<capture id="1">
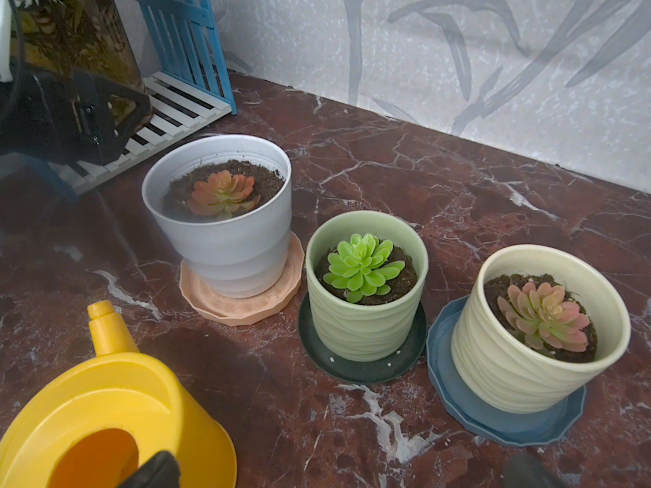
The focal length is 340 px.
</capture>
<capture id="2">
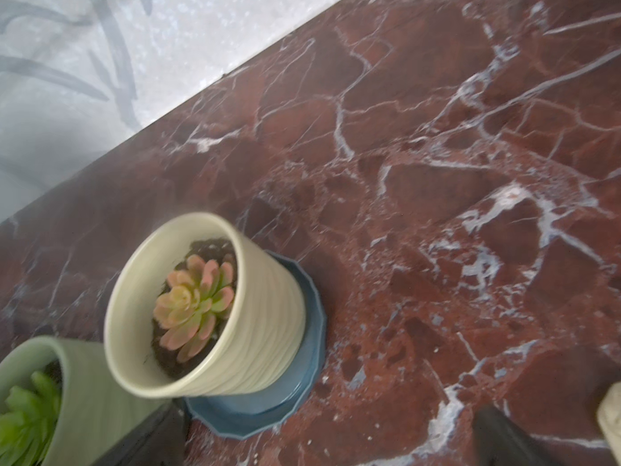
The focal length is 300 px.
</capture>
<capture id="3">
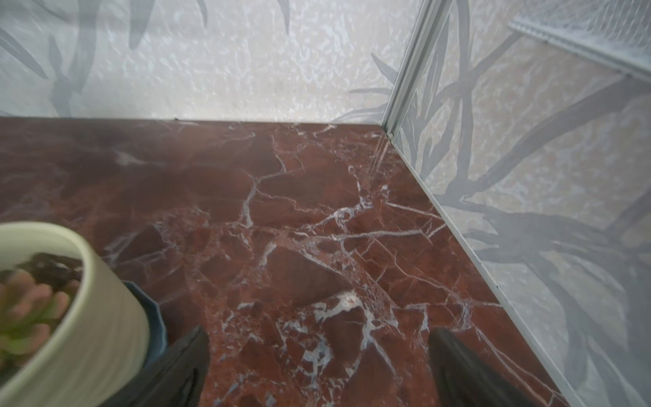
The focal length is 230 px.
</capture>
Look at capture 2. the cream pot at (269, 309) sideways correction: left 4 cm
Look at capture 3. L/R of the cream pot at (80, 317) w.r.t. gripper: left
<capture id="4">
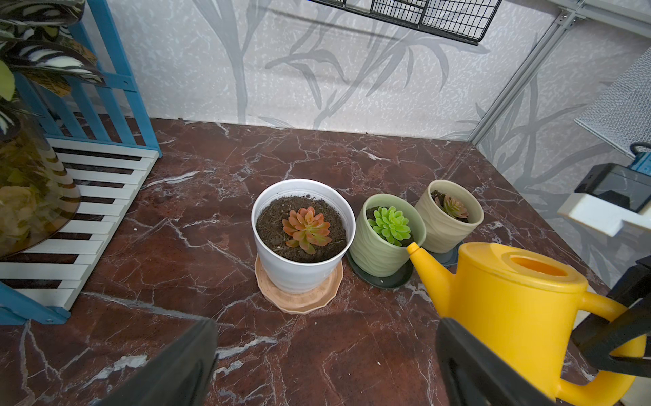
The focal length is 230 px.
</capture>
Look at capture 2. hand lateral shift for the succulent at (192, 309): left 8 cm
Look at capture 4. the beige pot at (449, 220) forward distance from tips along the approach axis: 26 cm
